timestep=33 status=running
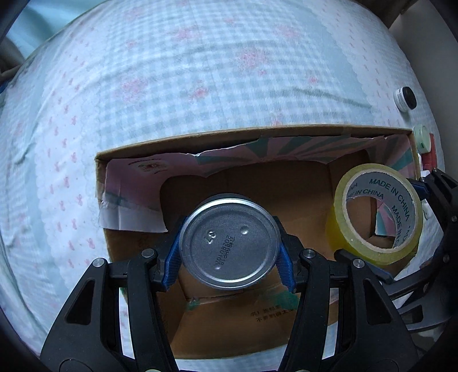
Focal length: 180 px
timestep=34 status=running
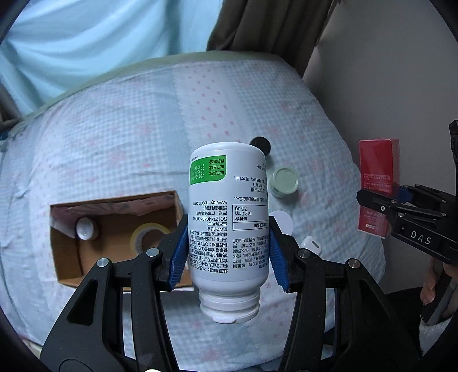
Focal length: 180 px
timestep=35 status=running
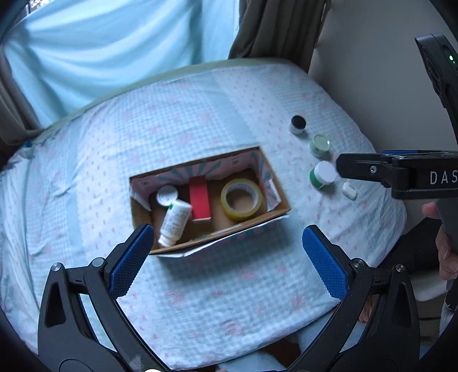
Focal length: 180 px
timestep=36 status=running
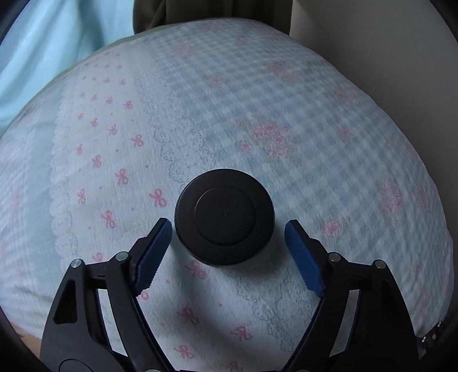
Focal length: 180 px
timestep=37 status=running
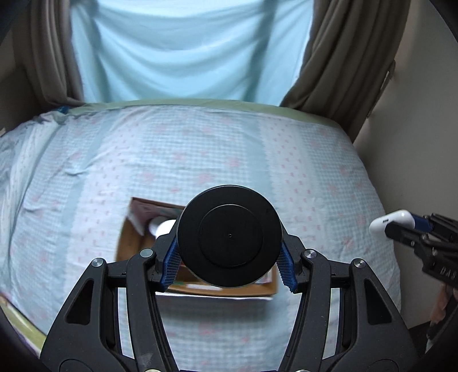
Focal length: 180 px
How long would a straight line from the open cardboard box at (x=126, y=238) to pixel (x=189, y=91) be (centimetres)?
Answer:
Around 82.2 centimeters
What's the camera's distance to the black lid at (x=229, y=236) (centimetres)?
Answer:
Around 7.3 centimeters
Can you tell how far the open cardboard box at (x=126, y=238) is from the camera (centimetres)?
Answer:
Around 29.5 centimeters
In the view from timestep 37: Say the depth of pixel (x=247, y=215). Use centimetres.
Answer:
Around 7.7 centimeters
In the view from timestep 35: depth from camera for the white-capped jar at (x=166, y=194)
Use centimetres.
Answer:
Around 37.7 centimeters
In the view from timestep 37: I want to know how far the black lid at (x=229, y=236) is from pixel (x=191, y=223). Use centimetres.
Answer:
Around 1.8 centimeters
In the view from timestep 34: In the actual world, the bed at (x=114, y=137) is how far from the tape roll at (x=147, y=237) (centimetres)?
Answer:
Around 27.6 centimeters
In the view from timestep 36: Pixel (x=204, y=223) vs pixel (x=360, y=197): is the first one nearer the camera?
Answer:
Yes
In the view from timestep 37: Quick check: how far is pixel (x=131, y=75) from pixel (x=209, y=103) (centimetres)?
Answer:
Around 52.8 centimeters
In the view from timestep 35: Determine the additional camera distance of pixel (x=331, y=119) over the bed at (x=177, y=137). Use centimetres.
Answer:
Around 8.7 centimeters
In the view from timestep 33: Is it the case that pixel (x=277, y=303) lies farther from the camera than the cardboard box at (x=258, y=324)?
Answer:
Yes
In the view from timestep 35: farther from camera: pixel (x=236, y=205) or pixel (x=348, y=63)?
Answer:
Pixel (x=348, y=63)
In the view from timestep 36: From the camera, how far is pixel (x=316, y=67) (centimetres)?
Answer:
Around 22.3 centimeters
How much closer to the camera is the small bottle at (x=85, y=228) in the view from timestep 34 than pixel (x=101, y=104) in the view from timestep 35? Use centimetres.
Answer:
26.2 centimeters
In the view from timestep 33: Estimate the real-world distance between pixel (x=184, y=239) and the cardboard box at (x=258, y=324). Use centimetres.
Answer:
Around 11.5 centimeters
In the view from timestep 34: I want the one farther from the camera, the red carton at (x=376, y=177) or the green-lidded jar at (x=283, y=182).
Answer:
The green-lidded jar
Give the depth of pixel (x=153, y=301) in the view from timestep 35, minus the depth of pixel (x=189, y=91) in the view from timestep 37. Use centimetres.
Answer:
-56.8 centimeters
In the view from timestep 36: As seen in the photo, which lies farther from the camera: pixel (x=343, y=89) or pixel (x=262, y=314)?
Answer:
Pixel (x=343, y=89)
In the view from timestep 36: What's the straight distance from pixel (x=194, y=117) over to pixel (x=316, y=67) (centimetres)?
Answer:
Around 22.8 centimeters
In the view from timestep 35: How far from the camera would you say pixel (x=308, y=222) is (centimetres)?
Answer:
Around 40.9 centimeters
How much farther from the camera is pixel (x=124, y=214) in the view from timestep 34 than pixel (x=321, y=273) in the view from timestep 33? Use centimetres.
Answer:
27.2 centimeters
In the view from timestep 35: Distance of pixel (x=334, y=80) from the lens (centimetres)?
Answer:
Around 72.7 centimeters
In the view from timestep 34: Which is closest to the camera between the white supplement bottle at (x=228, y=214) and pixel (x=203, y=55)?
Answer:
The white supplement bottle at (x=228, y=214)
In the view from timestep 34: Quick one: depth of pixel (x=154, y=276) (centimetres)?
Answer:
Around 6.4 centimeters
